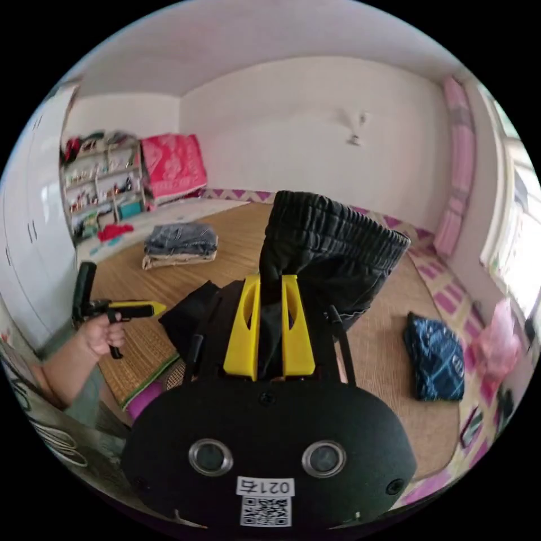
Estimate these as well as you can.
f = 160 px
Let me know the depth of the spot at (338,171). 1614 millimetres
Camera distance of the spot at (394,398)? 315 millimetres
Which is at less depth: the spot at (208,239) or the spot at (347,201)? The spot at (208,239)
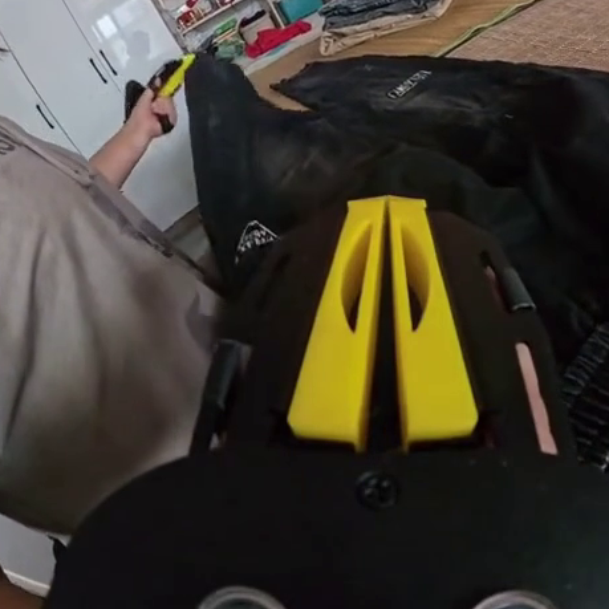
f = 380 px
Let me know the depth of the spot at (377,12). 894 millimetres
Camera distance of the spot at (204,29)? 2635 millimetres
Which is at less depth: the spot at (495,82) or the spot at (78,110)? The spot at (495,82)
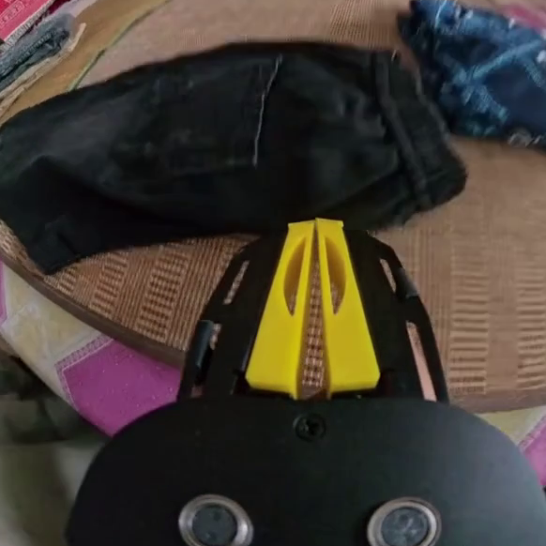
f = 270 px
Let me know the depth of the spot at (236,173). 286 millimetres
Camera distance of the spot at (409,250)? 260 millimetres
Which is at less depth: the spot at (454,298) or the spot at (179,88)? The spot at (454,298)
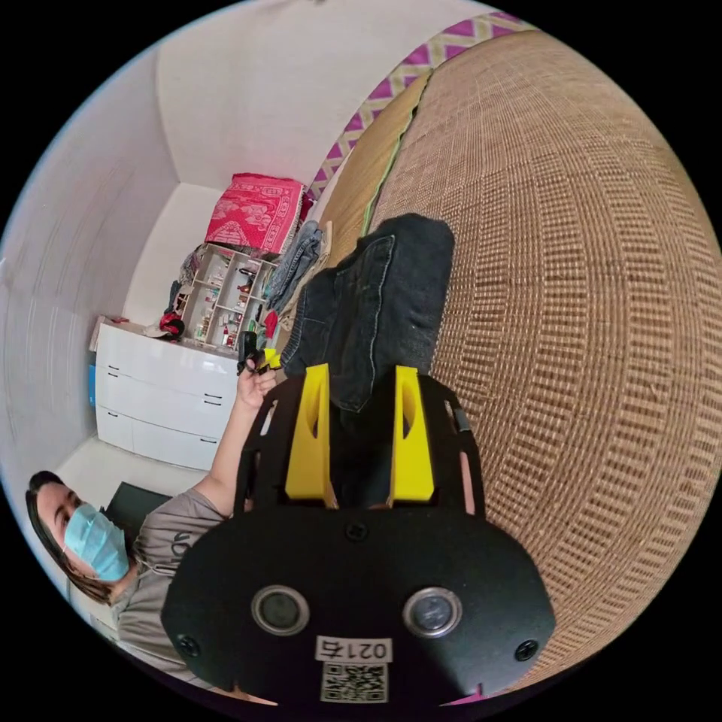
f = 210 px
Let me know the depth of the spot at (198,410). 2028 millimetres
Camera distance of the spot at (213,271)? 2394 millimetres
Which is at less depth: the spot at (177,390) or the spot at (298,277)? The spot at (298,277)
